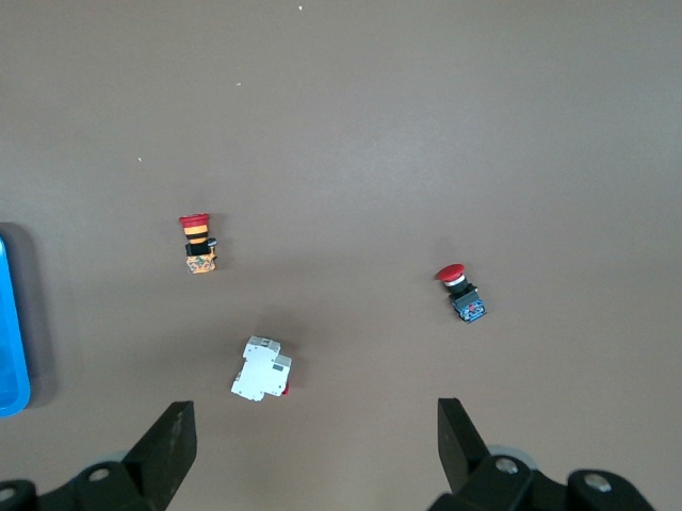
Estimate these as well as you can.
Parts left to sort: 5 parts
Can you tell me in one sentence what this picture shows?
It shows a black two-fingered gripper above a plain grey-brown surface with two red-capped parts, a white blocky part and the edge of a blue plastic object.
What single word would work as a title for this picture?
Components
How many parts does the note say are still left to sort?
5 parts
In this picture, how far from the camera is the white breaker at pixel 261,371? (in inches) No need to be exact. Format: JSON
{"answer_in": 22}
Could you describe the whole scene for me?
A few small electrical-looking parts lie spread out on a plain grey-brown surface: two with round red caps and one white, blocky piece. The edge of a blue plastic object shows at the left. Two black gripper fingers reach in from the bottom.
